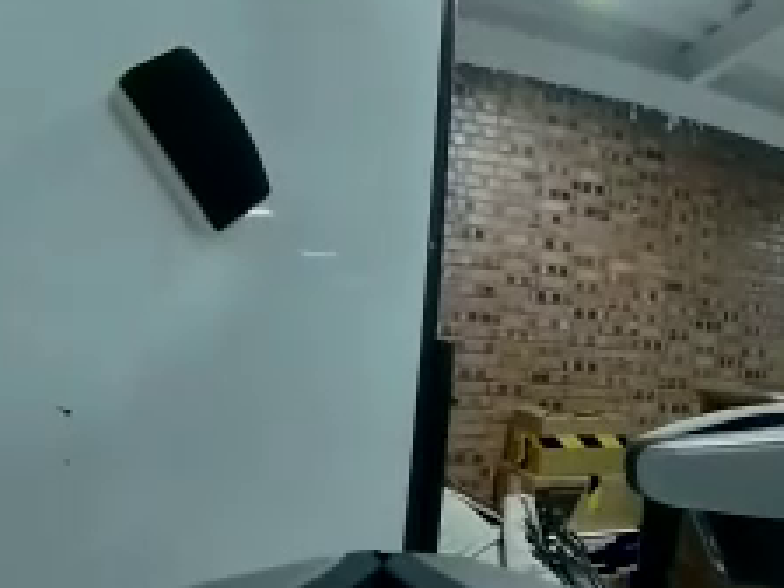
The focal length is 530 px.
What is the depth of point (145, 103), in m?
0.289
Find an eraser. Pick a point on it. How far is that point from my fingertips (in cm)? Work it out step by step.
Where the fingertips would meet: at (419, 549), depth: about 11.0 cm
Eraser: at (190, 134), depth: about 30.5 cm
Forward = object depth - fingertip depth = 30.5 - 11.0 = 19.5 cm
Right of the fingertips: about -12.6 cm
Down from the fingertips: about -15.9 cm
Distance = sqrt(forward^2 + right^2 + down^2) = sqrt(19.5^2 + (-12.6)^2 + (-15.9)^2) = 28.1 cm
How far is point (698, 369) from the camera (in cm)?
248.8
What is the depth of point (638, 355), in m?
2.434
